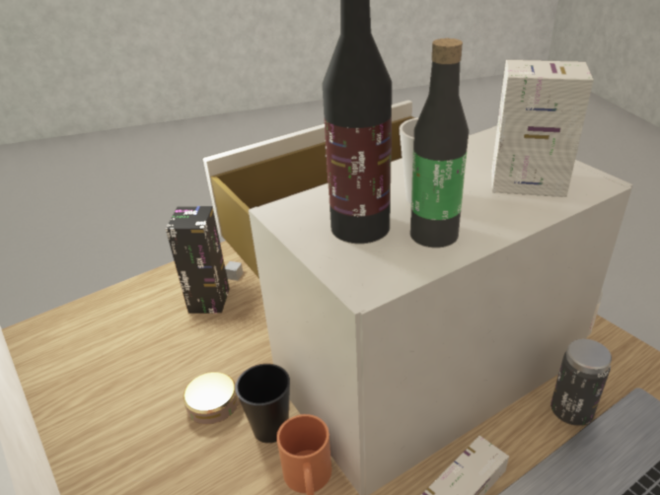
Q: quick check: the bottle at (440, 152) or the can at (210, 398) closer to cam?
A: The bottle
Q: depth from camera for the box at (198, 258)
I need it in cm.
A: 104.3cm
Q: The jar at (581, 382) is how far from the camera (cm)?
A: 79.7cm
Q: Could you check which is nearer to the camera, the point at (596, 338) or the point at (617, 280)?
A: The point at (596, 338)
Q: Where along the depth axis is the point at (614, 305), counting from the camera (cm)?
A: 211.2cm
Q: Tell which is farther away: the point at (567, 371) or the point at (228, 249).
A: The point at (228, 249)
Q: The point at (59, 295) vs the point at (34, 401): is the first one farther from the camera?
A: Yes
